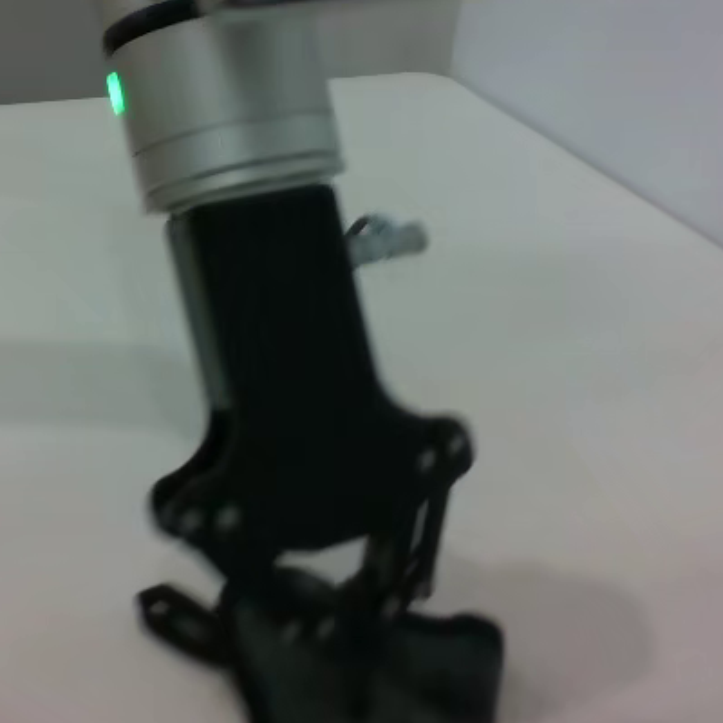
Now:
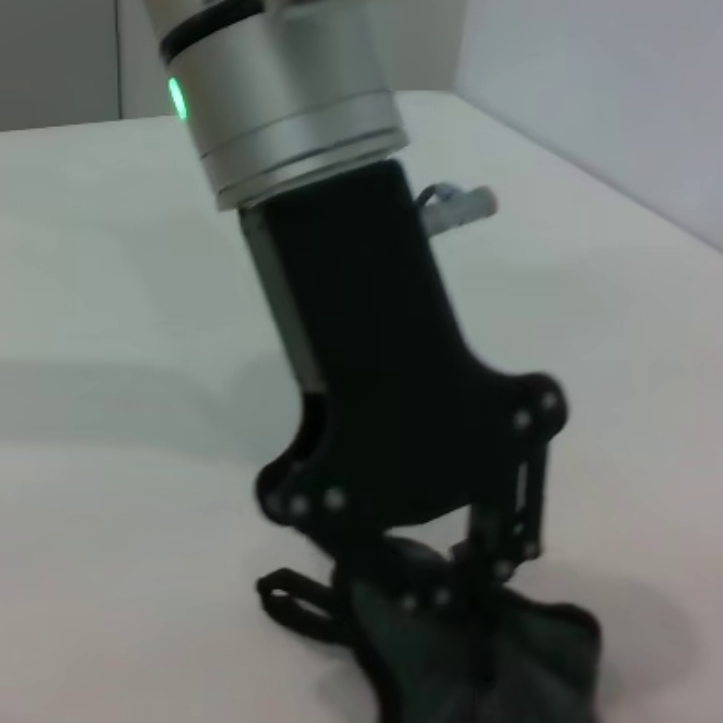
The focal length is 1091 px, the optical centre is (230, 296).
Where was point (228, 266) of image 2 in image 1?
hidden
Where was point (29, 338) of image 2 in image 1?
[21, 315]
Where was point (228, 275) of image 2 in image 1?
hidden
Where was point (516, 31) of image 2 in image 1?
[509, 19]
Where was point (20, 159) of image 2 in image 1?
[14, 136]
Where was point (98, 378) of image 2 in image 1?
[88, 356]
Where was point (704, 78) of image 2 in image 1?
[692, 72]
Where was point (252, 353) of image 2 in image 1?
hidden
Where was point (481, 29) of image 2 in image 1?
[475, 16]
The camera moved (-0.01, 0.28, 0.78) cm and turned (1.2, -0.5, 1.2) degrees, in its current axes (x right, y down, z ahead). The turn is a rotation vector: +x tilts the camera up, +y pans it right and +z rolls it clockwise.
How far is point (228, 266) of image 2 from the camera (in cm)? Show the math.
Same point in image 1: hidden, so can't triangulate
Depth: about 59.3 cm
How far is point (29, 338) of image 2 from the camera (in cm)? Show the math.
Same point in image 1: (21, 315)
Lens distortion: small
With the camera's turn undone = (21, 315) rotated by (-1.2, 0.5, -1.2) degrees = (31, 342)
Disparity in y = 342 - 338 = 4 px, too small to triangulate
Depth: about 52.2 cm
